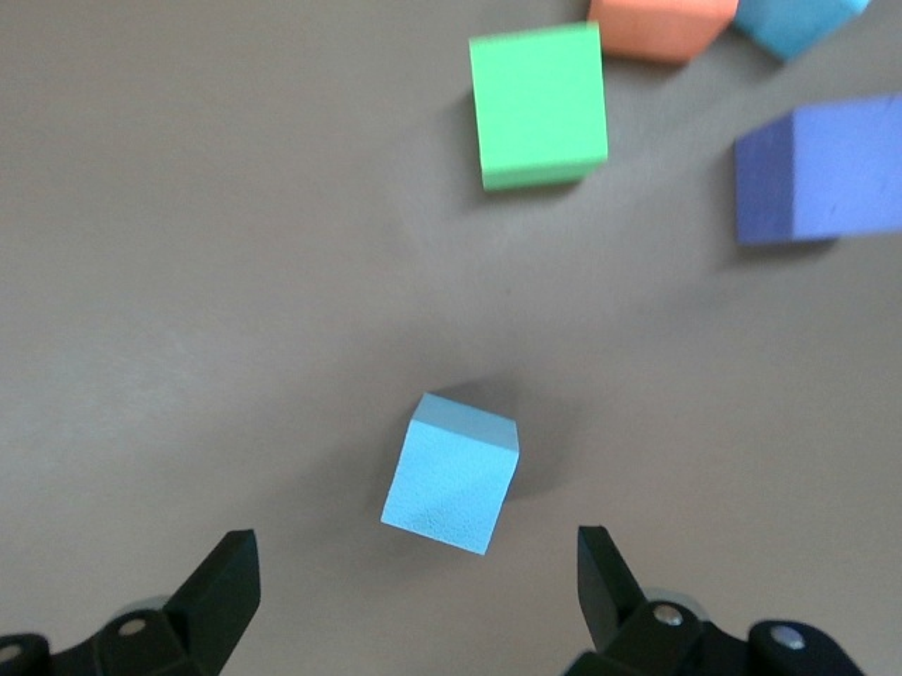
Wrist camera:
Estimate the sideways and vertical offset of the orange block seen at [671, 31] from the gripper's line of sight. Right by 12.1 cm; up by 20.1 cm
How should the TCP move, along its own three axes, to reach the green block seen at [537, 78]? Right by 5.1 cm; up by 17.2 cm; forward by 11.2 cm
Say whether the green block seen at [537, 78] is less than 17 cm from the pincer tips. No
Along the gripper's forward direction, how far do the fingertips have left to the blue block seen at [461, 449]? 11.1 cm
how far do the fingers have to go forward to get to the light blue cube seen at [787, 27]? 13.8 cm
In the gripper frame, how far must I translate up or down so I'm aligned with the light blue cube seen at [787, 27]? Up by 20.6 cm
